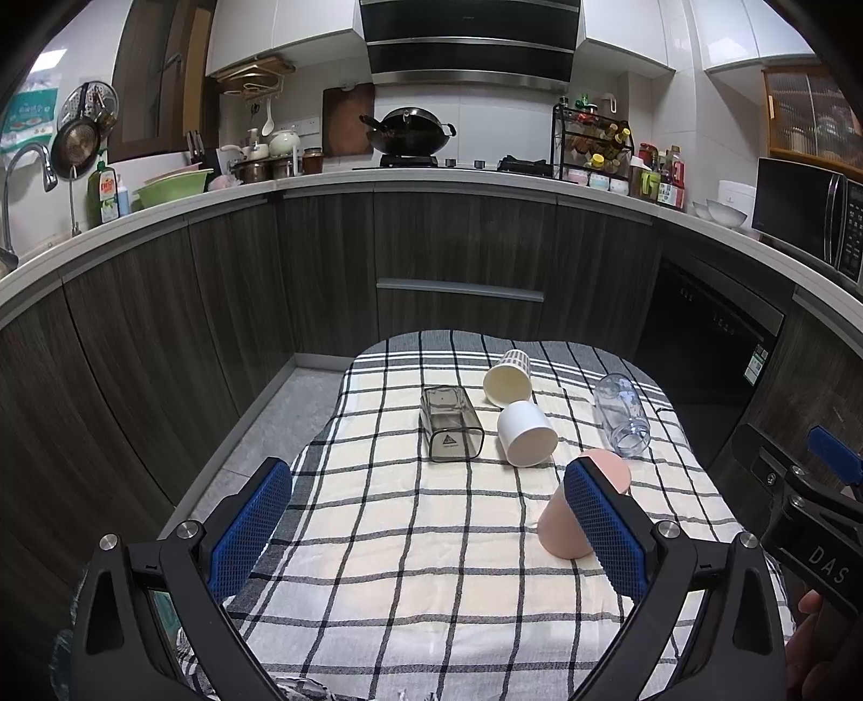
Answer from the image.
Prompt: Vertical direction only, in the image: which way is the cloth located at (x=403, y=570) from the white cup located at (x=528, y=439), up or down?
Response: Down

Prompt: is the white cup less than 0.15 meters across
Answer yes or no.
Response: Yes

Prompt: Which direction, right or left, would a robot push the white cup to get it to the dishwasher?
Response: Right

